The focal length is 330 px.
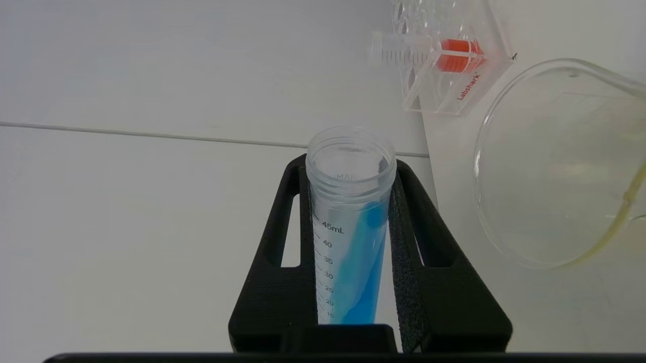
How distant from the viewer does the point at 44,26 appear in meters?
0.429

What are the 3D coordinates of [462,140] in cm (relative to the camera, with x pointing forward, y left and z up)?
(36.9, -16.2, 4.4)

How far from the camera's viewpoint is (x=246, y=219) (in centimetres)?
37.5

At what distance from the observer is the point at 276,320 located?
6.7cm

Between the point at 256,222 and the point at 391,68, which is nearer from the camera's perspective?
the point at 256,222

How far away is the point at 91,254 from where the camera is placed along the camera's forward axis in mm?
332

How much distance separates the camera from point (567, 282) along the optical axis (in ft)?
0.777

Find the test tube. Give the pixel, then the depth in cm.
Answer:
(348, 242), 11.9 cm

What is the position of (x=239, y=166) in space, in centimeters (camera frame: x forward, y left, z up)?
(39.9, 9.8, 1.5)

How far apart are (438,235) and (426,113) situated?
0.396 meters

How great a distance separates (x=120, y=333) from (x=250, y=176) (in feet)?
0.673

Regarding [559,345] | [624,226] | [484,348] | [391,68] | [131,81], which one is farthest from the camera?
[391,68]

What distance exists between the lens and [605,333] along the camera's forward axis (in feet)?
0.681

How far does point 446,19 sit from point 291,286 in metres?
0.327

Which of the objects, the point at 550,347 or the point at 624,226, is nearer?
the point at 624,226

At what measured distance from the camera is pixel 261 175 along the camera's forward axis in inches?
15.76

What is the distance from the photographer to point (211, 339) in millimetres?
320

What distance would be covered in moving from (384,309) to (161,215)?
0.268 m
